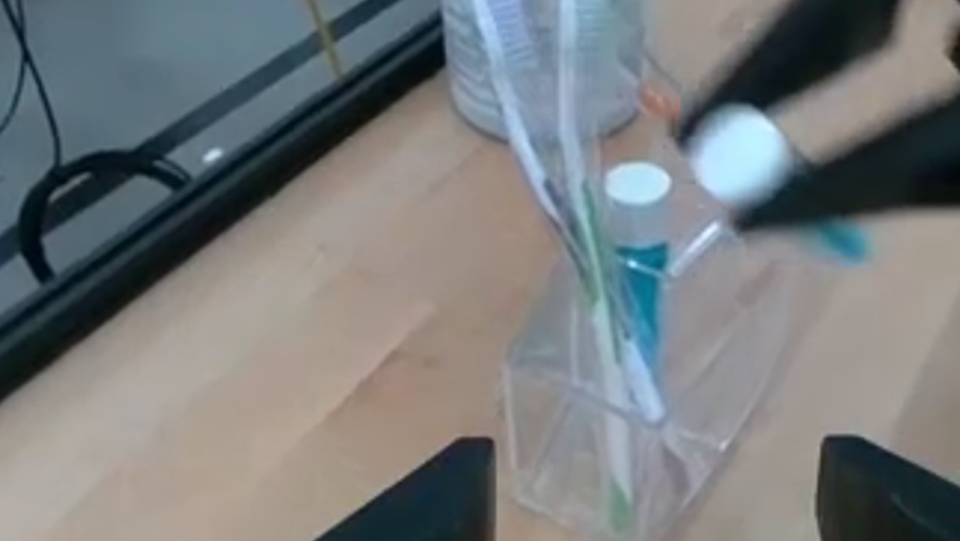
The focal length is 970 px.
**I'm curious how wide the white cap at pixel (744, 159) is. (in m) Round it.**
roughly 0.02 m

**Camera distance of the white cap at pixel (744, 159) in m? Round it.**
roughly 0.23 m

